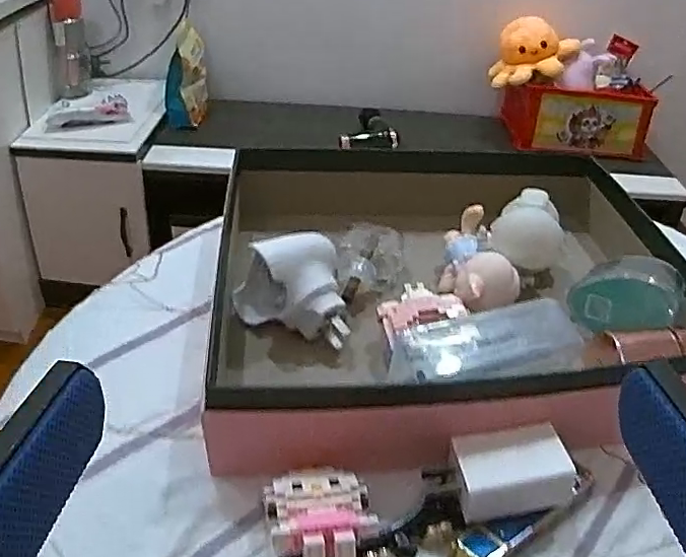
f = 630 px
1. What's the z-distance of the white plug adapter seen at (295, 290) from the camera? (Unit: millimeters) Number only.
341
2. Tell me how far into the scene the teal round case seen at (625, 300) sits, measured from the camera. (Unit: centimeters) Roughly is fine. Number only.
34
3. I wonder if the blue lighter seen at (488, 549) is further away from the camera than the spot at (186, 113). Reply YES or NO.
NO.
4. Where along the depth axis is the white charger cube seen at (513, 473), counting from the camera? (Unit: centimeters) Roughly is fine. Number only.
25
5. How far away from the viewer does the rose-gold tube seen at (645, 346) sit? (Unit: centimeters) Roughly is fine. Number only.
30
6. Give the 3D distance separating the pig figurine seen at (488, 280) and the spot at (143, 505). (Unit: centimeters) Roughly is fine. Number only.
22
